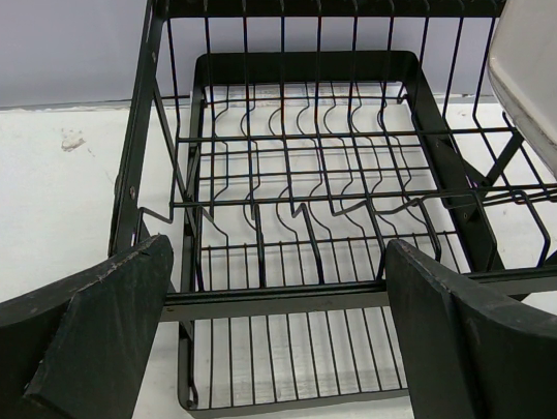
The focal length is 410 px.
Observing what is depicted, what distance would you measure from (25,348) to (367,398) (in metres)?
0.333

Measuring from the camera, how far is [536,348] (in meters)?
0.055

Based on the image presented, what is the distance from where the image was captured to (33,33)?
458 mm

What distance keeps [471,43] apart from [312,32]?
21.7 centimetres

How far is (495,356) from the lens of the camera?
66 millimetres

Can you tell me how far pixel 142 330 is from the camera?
0.406 ft

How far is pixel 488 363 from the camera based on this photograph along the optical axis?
69 millimetres

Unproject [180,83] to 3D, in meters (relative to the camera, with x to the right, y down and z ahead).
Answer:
(-0.131, -0.168, 0.541)

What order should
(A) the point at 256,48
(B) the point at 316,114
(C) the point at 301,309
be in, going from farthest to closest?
(A) the point at 256,48 → (B) the point at 316,114 → (C) the point at 301,309

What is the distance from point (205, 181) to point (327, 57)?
9.03 inches

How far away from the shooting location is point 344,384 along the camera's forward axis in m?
0.360

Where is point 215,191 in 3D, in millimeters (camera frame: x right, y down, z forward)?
(-69, -20, 451)

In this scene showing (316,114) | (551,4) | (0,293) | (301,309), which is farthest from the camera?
(316,114)

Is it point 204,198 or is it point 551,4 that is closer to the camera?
point 551,4

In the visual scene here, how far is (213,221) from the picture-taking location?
1.399ft

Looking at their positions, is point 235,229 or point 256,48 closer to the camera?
point 235,229

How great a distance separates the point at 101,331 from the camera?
0.099 m

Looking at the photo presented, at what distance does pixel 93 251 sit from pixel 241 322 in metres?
0.168

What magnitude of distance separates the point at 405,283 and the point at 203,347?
11.34 inches

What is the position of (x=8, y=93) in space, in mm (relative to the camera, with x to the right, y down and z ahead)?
(-342, -147, 517)

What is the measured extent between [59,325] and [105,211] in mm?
386

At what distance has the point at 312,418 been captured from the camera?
346mm

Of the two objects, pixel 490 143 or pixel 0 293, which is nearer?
pixel 0 293
